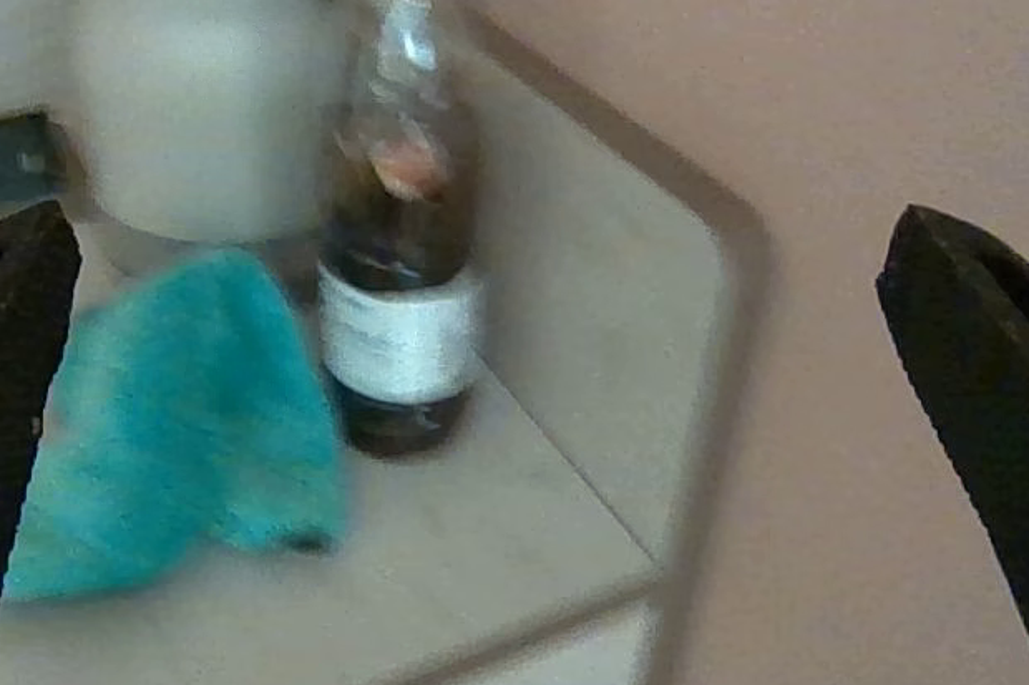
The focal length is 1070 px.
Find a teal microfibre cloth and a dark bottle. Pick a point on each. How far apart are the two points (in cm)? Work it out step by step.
Teal microfibre cloth: pixel (188, 450), depth ≈ 40.8 cm
Dark bottle: pixel (402, 184), depth ≈ 37.6 cm
Difference in the image plane ≈ 12.8 cm
Depth difference = 40.8 − 37.6 = 3.2 cm
Straight-line distance = √(difference in the image plane² + depth difference²) = √(12.8² + 3.2²) = 13.2 cm
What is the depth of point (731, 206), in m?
0.350
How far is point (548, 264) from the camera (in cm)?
43.6
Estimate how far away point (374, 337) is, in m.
0.420
